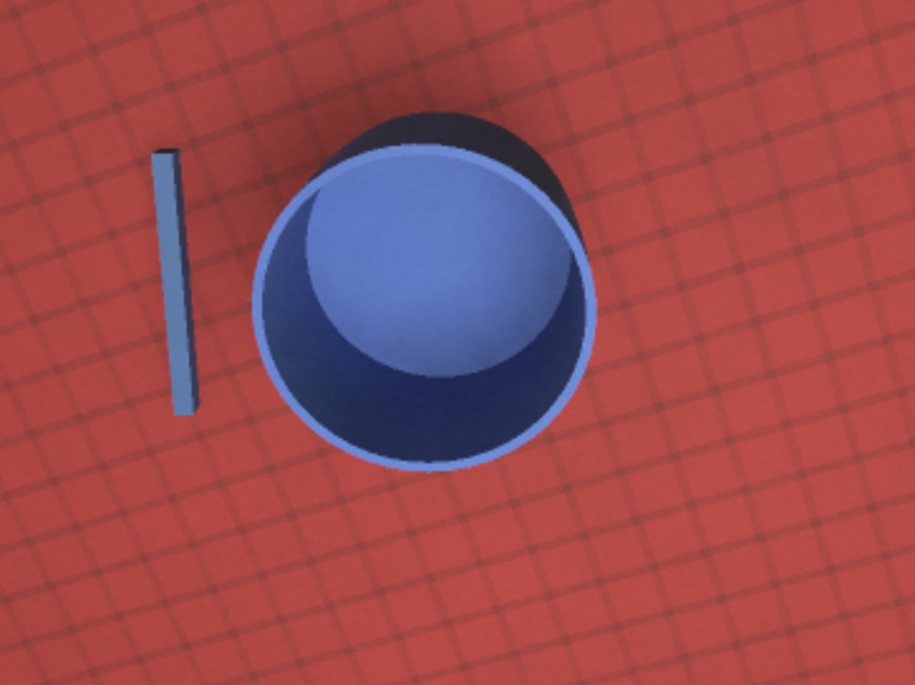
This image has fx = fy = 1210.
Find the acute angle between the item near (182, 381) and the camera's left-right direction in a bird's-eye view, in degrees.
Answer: 89
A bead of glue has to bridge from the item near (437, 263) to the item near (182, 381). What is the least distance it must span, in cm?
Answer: 4.5
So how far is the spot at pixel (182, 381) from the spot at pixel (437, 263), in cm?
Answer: 11.3
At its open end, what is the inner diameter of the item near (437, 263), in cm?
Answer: 10.6
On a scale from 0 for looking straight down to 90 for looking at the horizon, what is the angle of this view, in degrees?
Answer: 20
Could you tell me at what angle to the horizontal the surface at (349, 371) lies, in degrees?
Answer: 88
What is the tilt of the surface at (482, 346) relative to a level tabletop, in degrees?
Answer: 0
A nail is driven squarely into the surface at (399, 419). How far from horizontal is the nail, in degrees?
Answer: 1
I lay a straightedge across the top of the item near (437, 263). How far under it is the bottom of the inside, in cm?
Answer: 7.5
